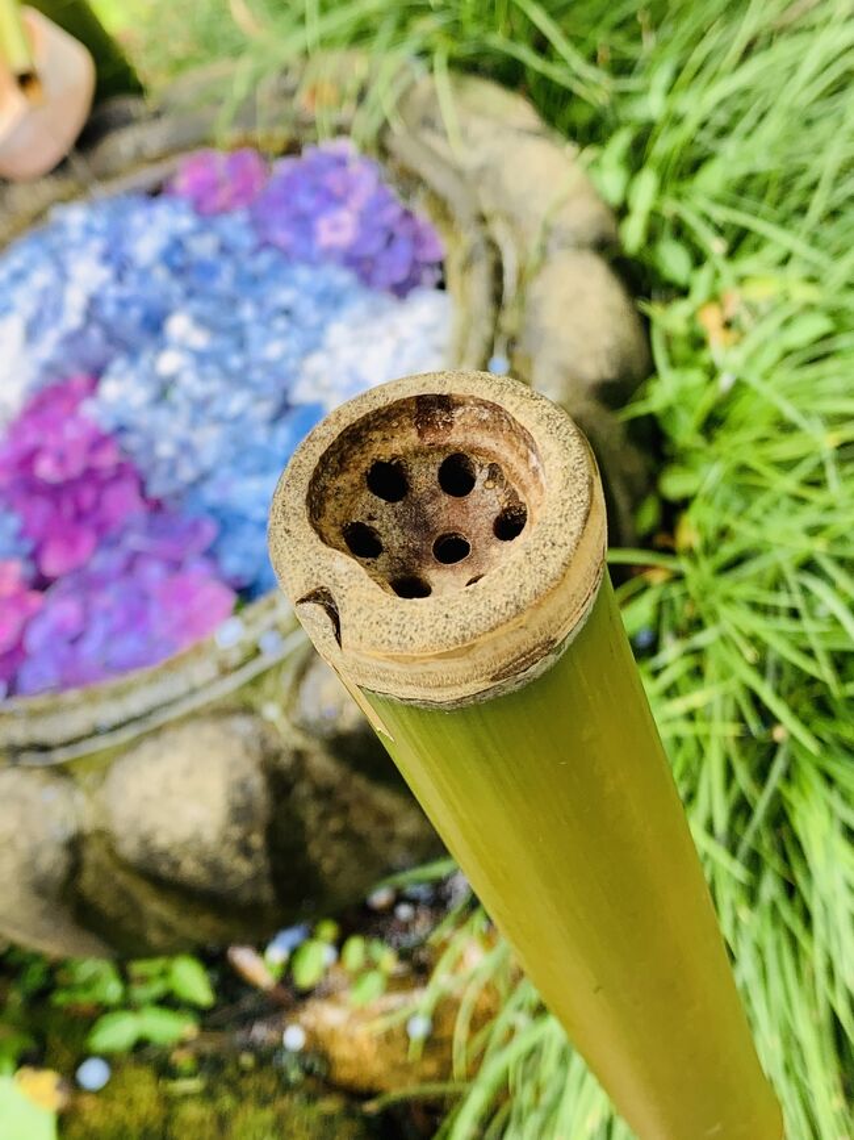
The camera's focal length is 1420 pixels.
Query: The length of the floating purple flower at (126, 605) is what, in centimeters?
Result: 14.8 cm end to end.
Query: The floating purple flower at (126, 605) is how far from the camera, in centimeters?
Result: Maybe 85.1 cm.
